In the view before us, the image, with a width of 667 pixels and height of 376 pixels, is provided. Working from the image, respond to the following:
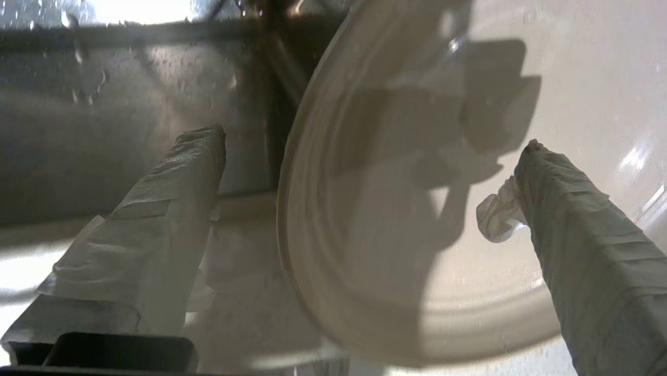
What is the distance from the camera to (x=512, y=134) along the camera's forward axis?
163 mm

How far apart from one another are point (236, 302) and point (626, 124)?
0.599ft

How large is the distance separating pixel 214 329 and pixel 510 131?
0.150 meters

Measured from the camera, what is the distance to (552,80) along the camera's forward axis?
155 millimetres

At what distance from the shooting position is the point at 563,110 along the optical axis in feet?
0.533

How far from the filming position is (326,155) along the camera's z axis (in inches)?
5.35

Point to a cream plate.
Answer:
[495,167]

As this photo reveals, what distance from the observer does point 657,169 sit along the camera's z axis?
179 mm

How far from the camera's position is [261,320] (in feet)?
0.604

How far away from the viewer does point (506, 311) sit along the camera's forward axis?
0.647 feet

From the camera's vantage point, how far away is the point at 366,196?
15.8 cm

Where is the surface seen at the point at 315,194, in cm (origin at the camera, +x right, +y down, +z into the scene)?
(-0.6, 0.2, 14.0)

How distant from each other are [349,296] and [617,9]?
5.87 inches

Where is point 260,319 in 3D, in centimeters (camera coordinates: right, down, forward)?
(-3.3, 5.8, 18.3)

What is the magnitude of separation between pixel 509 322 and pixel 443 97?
0.386 ft
